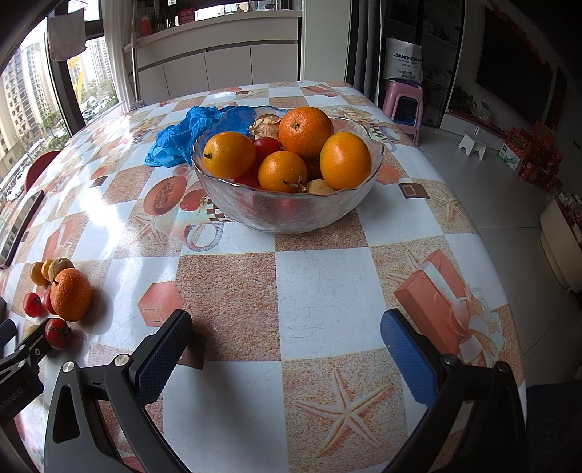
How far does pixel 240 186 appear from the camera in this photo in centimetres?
10.3

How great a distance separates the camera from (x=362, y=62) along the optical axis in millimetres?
956

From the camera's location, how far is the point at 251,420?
86 millimetres

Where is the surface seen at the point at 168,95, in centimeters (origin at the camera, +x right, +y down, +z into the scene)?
(-80.3, -103.9, 111.9)

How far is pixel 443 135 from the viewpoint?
162.2 centimetres

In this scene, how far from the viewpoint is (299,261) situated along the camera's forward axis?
14.3cm

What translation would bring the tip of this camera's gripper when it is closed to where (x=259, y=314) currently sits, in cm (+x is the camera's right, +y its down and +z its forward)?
(-1.6, 0.1, -0.8)

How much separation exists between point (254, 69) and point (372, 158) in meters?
1.450

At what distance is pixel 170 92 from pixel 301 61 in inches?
35.14

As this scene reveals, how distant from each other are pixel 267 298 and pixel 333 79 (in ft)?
4.766

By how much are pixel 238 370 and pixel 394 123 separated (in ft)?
1.209

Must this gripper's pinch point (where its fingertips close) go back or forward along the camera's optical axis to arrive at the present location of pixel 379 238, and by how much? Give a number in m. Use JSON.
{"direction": "forward", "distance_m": 0.023}

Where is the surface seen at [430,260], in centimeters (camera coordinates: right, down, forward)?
(10.5, 1.0, 13.9)

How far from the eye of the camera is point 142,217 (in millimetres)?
166

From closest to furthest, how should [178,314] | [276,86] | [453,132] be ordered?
[178,314] < [276,86] < [453,132]

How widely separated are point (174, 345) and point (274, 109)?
0.200 meters

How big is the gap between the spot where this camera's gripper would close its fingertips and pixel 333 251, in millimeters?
48

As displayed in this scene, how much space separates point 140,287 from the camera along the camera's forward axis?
0.128 m

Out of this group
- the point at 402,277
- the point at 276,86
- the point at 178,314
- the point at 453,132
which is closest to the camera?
the point at 178,314

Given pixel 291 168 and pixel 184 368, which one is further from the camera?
pixel 291 168

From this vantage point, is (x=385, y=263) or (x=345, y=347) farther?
(x=385, y=263)

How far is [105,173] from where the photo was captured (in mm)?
219

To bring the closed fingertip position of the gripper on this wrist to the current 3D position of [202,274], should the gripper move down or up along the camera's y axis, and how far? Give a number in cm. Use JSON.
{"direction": "up", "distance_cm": 1.9}

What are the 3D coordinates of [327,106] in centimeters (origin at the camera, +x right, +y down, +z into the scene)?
(6.7, -22.8, 30.9)

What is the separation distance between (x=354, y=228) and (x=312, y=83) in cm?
44.0

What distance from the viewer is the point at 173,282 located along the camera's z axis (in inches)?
5.17

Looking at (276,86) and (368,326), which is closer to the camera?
(368,326)
